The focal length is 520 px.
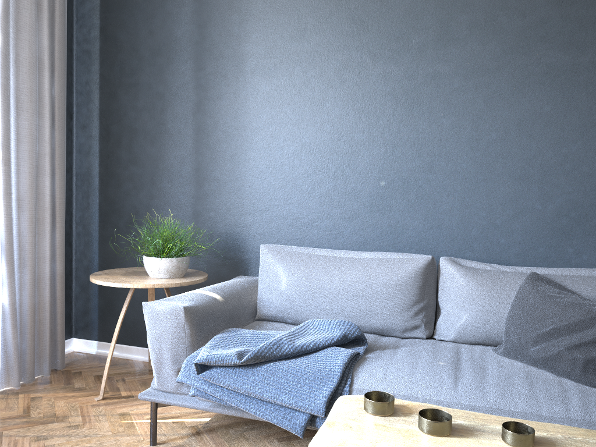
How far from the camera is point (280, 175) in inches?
113

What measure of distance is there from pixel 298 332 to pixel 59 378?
1.55 m

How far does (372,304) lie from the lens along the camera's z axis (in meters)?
2.34

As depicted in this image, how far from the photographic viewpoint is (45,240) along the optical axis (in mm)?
2812

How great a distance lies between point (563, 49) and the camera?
7.89 feet

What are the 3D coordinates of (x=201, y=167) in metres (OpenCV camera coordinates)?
(-0.56, -0.37, 3.01)

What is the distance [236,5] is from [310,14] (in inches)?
17.5

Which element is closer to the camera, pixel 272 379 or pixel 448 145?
pixel 272 379

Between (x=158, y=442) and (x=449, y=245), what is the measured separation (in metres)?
1.64

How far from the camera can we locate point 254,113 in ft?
9.48

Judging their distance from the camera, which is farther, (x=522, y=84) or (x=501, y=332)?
(x=522, y=84)

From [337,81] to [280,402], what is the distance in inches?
66.6

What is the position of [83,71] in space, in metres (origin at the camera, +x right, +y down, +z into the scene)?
(-1.34, -1.00, 3.22)

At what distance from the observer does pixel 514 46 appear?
97.1 inches

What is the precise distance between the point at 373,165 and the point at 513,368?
4.01 ft

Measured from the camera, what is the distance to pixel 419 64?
2.61m

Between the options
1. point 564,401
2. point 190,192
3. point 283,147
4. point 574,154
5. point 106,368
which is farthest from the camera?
point 190,192

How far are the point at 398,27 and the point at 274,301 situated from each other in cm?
152

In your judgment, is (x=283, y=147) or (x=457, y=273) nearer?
(x=457, y=273)

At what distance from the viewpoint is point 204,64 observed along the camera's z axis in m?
2.97

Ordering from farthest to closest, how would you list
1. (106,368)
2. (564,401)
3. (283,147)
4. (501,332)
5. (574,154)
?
(283,147)
(106,368)
(574,154)
(501,332)
(564,401)

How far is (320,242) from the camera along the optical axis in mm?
2811

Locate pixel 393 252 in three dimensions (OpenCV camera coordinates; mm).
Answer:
(500, 107, 2694)
